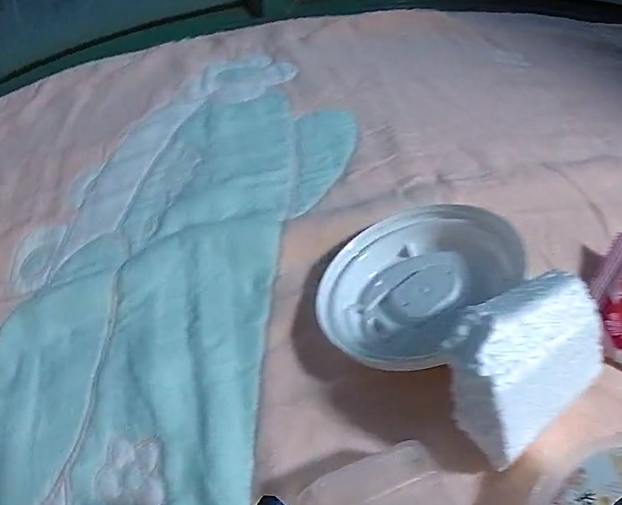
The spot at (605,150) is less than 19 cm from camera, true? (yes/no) No.
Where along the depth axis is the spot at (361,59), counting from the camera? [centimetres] About 43.4 cm from the camera.
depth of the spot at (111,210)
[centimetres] It's about 31.2 cm away.
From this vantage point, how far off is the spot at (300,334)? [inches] Looks like 9.0 in.
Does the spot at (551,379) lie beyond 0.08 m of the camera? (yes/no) Yes.
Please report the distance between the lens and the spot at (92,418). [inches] 8.3 in.
